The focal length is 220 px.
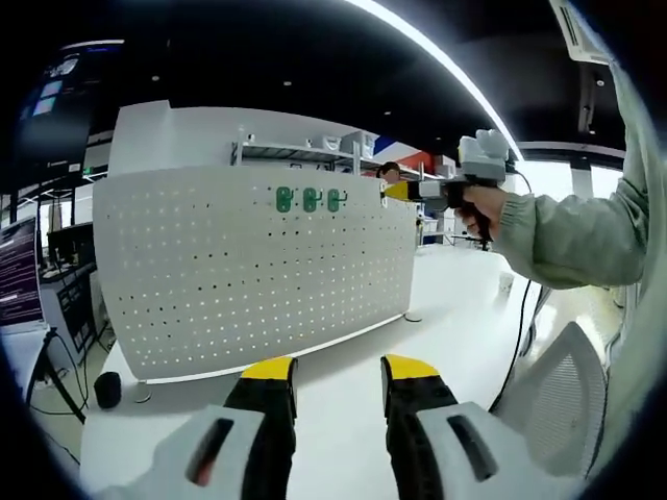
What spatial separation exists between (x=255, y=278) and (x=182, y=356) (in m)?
0.206

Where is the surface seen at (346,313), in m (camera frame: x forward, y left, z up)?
(0.481, -0.021, -0.131)

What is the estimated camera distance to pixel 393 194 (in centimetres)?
31.0

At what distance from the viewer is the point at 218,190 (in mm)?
296

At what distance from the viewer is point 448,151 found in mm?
4430

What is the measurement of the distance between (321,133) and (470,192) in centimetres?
334.0

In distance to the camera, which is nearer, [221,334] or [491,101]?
[221,334]

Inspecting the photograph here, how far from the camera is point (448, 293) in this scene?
2.493ft

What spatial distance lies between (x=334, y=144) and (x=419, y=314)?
265.4 cm

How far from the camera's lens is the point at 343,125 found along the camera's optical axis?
10.643 ft

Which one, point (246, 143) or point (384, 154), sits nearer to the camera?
point (246, 143)

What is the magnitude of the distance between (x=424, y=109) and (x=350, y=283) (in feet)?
11.938

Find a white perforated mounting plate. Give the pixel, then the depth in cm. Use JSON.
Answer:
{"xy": [251, 271], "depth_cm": 34.9}

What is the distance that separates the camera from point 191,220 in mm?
280

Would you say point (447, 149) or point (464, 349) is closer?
point (464, 349)

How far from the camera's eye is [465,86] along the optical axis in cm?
164.4

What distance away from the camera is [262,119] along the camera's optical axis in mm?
2482

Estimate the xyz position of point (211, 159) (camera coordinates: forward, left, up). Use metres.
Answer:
(2.218, 1.550, 1.161)

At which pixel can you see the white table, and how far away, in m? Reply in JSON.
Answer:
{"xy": [344, 344], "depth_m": 0.472}

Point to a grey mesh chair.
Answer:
[568, 391]
